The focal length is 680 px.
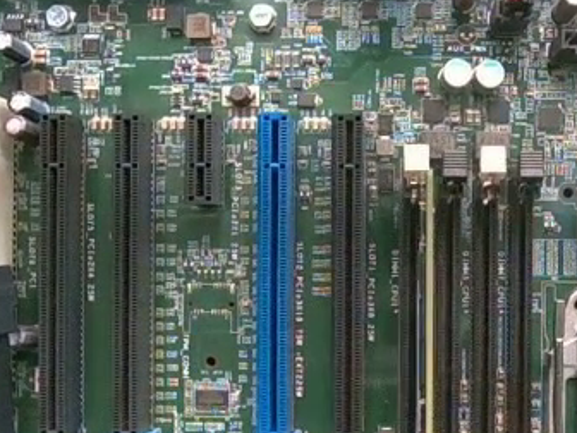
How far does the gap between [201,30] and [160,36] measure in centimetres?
1.3

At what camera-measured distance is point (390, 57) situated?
0.645ft

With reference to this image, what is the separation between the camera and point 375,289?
0.193 metres

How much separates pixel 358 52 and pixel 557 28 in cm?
5.8

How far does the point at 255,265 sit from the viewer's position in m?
0.199

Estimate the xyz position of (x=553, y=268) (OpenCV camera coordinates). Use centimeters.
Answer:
(7.6, 1.5, 18.6)

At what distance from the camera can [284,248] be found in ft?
0.620

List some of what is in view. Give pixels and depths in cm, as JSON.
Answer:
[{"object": "glossy green motherboard", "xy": [356, 52], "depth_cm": 19.8}]

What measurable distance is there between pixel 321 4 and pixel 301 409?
4.63 inches

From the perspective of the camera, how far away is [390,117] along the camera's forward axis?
0.195 m

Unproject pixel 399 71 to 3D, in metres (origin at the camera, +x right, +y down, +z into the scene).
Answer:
(0.032, -0.042, 0.196)

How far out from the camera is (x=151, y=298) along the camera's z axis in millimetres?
203

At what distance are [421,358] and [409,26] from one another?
9.6 centimetres

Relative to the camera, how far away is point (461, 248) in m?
0.188

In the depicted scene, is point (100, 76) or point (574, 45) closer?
point (574, 45)

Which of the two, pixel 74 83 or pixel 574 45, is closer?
pixel 574 45

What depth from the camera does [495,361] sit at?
0.185 m
